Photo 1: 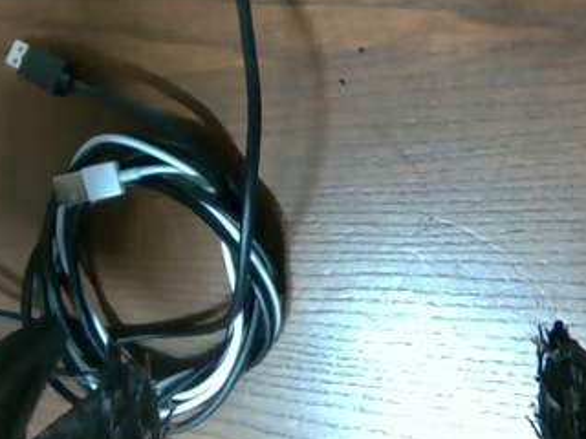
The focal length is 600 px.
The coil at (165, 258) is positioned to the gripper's left.
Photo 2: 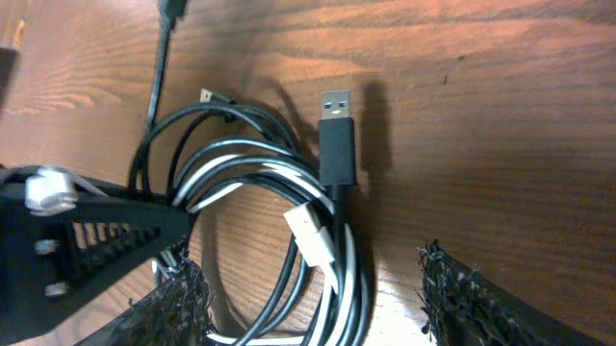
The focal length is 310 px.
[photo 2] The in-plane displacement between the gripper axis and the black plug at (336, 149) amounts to 12 mm to the right and 29 mm up.
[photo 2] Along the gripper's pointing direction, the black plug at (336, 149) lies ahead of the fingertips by 42 mm.
